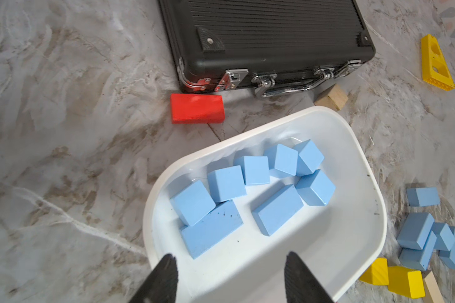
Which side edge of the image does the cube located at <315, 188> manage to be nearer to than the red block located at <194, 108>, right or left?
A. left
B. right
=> B
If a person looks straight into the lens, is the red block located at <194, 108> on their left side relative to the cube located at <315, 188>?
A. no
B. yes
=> A
